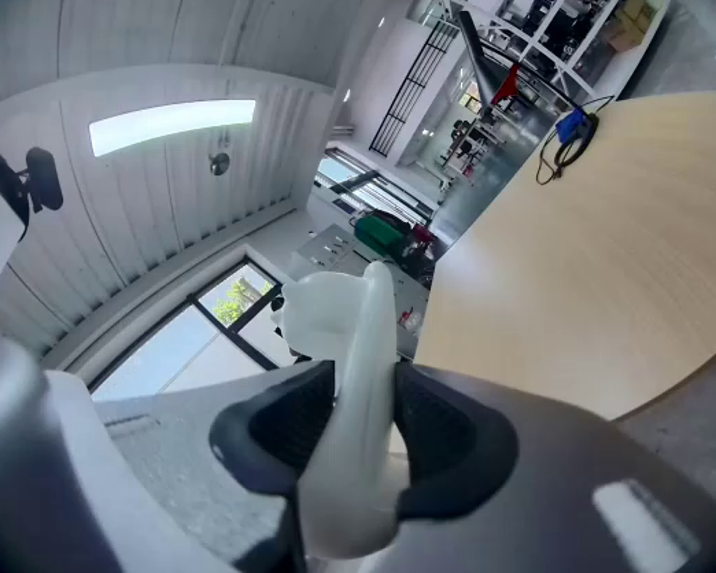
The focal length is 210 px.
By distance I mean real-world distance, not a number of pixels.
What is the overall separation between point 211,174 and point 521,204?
223.8 centimetres

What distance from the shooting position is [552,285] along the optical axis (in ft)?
0.979

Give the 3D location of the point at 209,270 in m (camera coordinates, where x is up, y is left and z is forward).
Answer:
(0.135, 1.562, 1.928)

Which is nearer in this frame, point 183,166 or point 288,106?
point 183,166

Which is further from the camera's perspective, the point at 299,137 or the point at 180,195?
the point at 299,137

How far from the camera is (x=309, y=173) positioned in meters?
2.499

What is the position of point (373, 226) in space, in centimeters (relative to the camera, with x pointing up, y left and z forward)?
(88.5, -23.4, 298.8)

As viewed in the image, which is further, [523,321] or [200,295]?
[200,295]

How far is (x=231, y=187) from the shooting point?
5.966 ft

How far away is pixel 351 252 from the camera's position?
2.407 m

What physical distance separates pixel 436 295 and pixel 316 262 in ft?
5.071

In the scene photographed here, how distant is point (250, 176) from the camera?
1942mm

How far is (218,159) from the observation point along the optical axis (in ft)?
3.883

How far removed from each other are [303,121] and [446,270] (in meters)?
2.378

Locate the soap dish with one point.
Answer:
[355,344]

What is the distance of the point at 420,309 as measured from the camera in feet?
7.612

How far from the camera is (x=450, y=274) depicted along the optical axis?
32.35 inches

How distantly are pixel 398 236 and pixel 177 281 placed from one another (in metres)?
2.781
